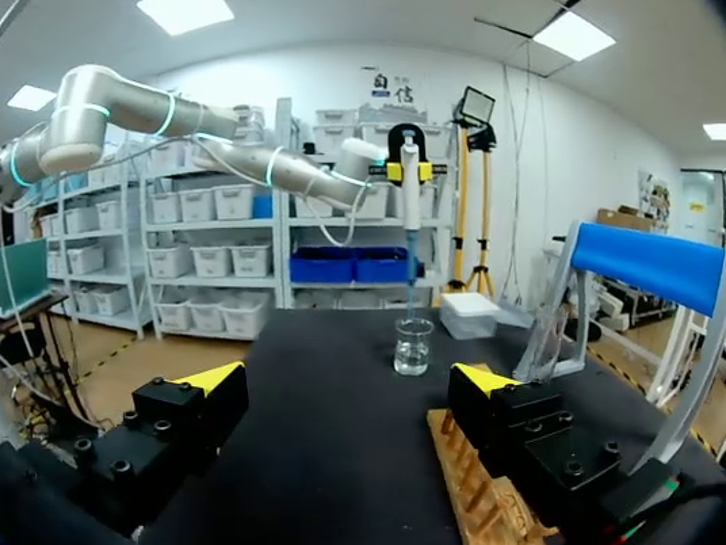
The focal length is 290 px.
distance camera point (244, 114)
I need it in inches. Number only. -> 66.0
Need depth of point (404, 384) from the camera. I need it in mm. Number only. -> 429
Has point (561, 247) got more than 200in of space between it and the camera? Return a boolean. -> False
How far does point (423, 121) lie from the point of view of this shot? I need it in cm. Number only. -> 218.5
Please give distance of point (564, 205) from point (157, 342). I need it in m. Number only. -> 4.103
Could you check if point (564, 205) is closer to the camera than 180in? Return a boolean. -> True
